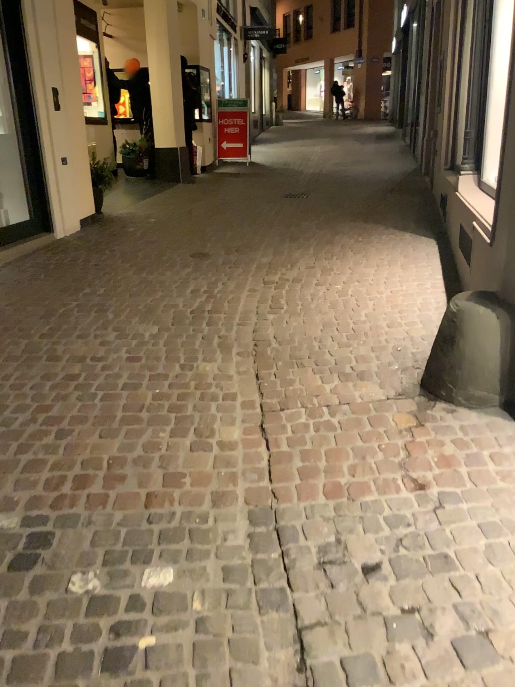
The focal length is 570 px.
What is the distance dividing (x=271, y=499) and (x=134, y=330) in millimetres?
1759

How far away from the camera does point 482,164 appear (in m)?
4.30

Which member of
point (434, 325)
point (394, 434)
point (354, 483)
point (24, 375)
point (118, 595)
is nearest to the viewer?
point (118, 595)

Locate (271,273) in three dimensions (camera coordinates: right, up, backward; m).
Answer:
(0.12, 0.49, -4.50)

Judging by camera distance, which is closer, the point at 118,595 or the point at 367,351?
the point at 118,595

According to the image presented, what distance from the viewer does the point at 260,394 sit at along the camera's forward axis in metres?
2.78

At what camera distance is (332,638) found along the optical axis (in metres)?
1.52

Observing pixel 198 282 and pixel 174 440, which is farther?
pixel 198 282

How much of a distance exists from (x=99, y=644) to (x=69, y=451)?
96 cm

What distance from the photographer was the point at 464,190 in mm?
3936

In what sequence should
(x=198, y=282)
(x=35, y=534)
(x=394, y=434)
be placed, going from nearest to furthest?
(x=35, y=534), (x=394, y=434), (x=198, y=282)

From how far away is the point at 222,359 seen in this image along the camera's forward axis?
10.3 feet

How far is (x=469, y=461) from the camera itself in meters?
2.18

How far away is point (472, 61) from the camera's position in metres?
4.62

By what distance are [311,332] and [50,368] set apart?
4.85ft

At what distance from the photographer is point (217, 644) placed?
1.51 m

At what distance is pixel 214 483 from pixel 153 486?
0.23 meters

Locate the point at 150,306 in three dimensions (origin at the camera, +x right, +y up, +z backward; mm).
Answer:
(-724, 205, -3875)

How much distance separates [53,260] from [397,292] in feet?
9.60

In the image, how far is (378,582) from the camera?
1683mm

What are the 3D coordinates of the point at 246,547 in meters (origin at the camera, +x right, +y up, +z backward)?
(-0.03, -0.69, -1.84)

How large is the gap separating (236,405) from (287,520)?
826 millimetres

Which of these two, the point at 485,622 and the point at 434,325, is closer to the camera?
the point at 485,622
